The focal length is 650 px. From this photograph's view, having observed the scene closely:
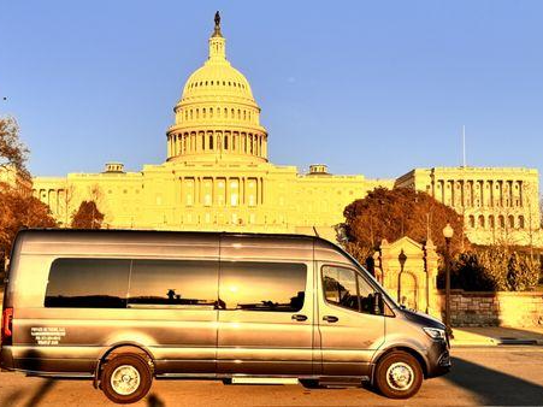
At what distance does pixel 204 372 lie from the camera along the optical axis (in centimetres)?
1069

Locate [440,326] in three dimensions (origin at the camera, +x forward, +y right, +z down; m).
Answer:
(11.28, 2.93, 2.15)

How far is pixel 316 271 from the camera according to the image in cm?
1102

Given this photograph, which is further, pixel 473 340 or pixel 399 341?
pixel 473 340

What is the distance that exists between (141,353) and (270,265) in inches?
101

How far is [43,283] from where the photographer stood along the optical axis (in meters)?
10.7

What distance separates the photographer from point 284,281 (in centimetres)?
1094

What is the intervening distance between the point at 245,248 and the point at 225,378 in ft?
7.17

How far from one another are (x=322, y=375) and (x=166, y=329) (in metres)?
2.68

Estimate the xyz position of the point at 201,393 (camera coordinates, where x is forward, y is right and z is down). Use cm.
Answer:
(1110, -120, 326)

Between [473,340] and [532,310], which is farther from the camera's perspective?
[532,310]

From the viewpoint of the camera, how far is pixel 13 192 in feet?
95.3

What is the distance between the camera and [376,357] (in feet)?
35.7

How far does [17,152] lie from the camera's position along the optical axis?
89.2ft

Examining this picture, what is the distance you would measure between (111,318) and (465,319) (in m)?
19.1

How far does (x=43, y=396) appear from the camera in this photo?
34.8 ft

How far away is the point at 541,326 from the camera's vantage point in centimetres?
2577

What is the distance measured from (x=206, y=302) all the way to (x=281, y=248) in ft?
5.13

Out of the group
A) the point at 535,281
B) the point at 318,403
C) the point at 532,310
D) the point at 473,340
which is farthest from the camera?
the point at 535,281

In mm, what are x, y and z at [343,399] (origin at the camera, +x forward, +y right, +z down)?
(10797, 1204, 3262)

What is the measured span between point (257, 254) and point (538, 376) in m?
6.47

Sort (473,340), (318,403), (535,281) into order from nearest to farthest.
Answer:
1. (318,403)
2. (473,340)
3. (535,281)

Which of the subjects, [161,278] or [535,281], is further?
[535,281]
